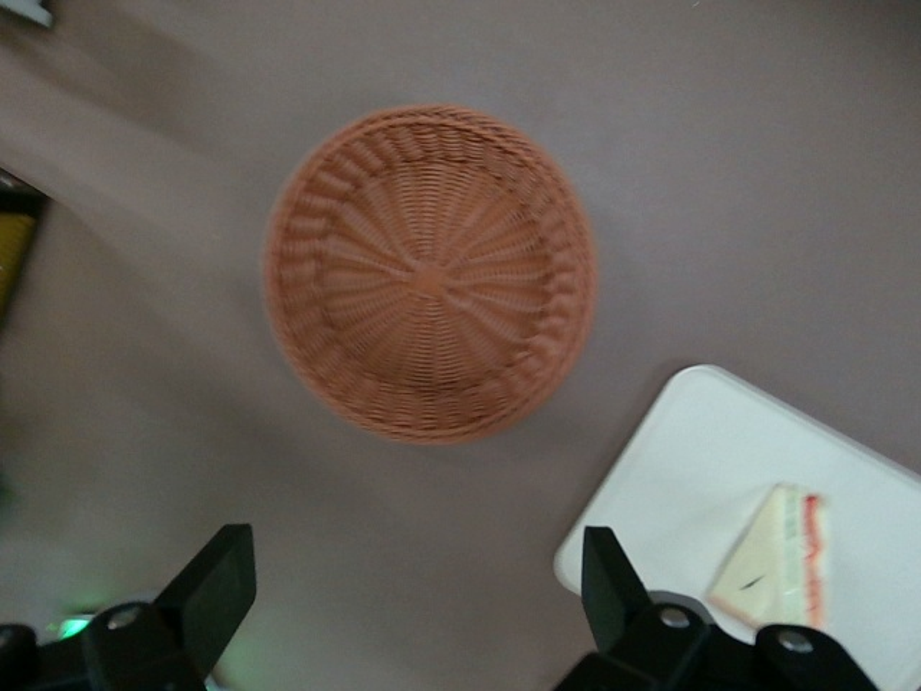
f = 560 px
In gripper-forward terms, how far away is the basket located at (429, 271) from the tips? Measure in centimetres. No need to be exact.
approx. 38 cm
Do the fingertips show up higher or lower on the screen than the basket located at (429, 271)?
lower
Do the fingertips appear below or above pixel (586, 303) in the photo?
below
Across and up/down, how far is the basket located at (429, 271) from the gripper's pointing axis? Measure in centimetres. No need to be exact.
left: 2 cm and up: 7 cm
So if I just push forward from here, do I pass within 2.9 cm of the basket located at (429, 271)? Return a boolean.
false
